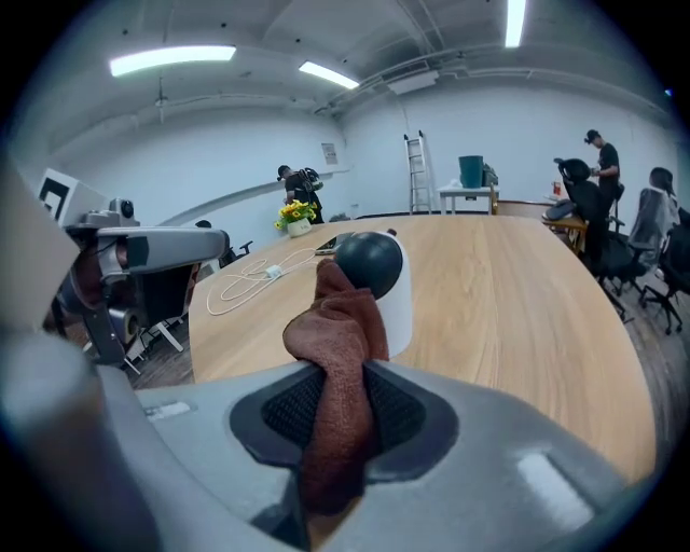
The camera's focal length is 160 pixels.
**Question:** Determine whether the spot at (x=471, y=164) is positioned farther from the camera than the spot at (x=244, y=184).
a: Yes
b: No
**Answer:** b

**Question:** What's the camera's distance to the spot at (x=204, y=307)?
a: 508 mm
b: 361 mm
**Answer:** b

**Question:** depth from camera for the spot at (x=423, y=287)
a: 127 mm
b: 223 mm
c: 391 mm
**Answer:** b

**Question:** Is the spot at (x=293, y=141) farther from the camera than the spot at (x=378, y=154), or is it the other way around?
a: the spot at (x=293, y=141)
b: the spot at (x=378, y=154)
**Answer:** b

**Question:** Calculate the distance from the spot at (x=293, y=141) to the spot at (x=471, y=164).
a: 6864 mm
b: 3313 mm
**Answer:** b

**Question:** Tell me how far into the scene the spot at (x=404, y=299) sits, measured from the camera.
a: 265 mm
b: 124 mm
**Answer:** b

